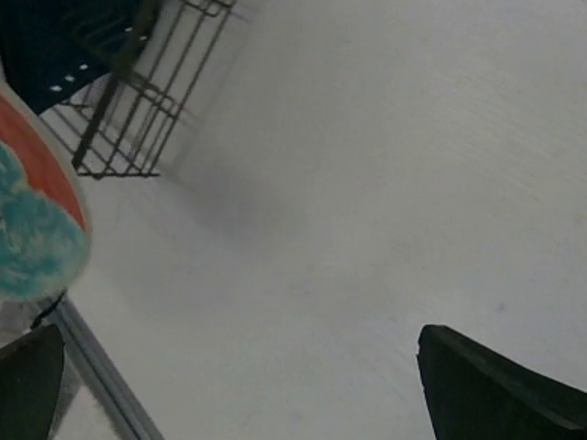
Q: Estimate how far from the lens the point at (x=276, y=307) is.
a) 459 millimeters
b) 62 millimeters
c) 236 millimeters
d) 121 millimeters
A: a
Q: Tell me the distance between the camera and the point at (x=495, y=220).
a) 595 millimeters
b) 370 millimeters
c) 956 millimeters
A: b
Q: Estimate, in the real 3D scene, the distance from the point at (x=495, y=220) to the point at (x=276, y=307).
a) 286 millimeters
b) 468 millimeters
c) 174 millimeters
A: c
Q: Where along the depth axis is the point at (x=401, y=301), counting from the camera?
a) 397 millimeters
b) 653 millimeters
c) 1073 millimeters
A: a
Q: For the point at (x=181, y=225) and the point at (x=363, y=316), which is farther from the camera?
a) the point at (x=181, y=225)
b) the point at (x=363, y=316)
A: a
Q: what is distance of the point at (x=513, y=193) to the camera
a) 252 millimeters
b) 366 millimeters
A: b
